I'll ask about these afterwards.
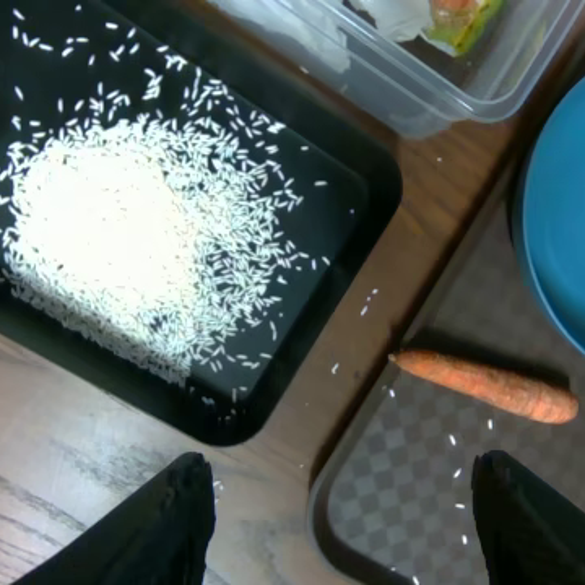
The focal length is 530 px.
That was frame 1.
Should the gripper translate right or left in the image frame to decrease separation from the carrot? right
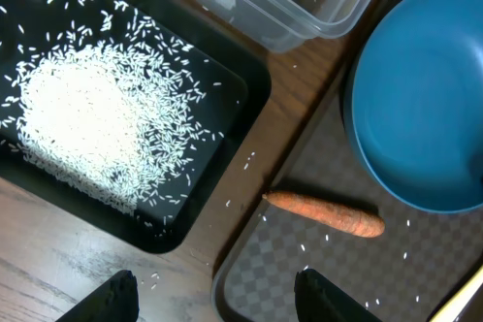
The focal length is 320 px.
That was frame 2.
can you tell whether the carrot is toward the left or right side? right
